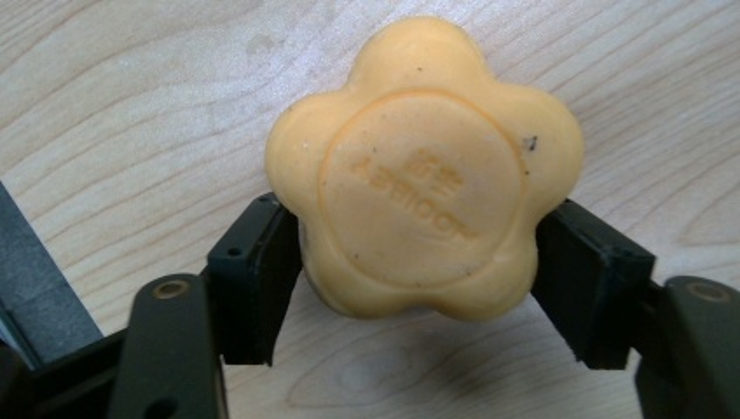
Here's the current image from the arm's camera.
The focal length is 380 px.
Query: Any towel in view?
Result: No.
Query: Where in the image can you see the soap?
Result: column 424, row 171
